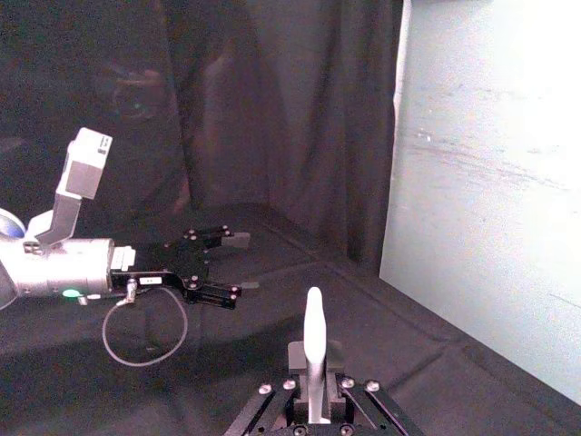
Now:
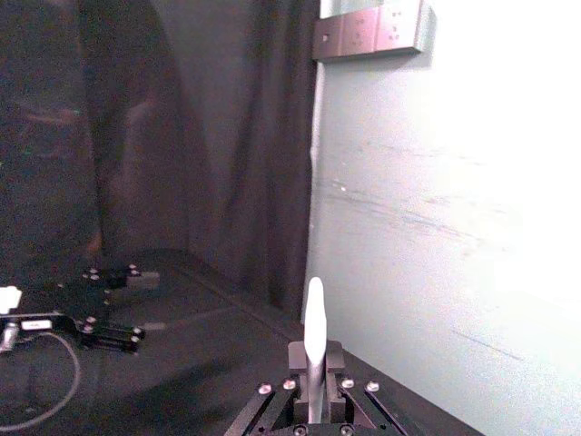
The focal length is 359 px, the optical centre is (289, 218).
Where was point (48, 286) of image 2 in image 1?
[156, 246]
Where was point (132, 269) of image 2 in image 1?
[225, 229]
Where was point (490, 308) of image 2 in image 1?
out of view
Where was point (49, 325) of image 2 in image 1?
[160, 281]
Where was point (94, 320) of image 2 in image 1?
[197, 278]
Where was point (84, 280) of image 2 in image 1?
[185, 240]
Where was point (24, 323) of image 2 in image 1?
[141, 279]
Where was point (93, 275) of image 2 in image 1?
[191, 236]
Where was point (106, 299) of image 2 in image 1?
[206, 259]
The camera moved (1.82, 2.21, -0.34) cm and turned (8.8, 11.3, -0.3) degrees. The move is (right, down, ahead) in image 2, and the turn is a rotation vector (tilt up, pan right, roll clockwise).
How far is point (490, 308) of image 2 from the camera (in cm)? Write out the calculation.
Same point in image 1: out of view, so can't triangulate
Depth by eye ≈ 65.1 cm
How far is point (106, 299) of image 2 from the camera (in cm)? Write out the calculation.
Same point in image 1: (206, 259)
Lens distortion: small
With the camera's turn undone = (206, 259) rotated by (-8.8, -11.3, 0.3) degrees = (122, 321)
Disparity in y = 321 − 299 = 22 px
Pixels from centre = 321 − 218 = 103 px
Depth = (focal length × move down − pixels from centre × move ahead) ÷ disparity = (359 × 2.21 − 103 × (-0.34)) ÷ 22 = (793.39 − (-35.02)) ÷ 22 = 828.41 ÷ 22 = 37.7 cm
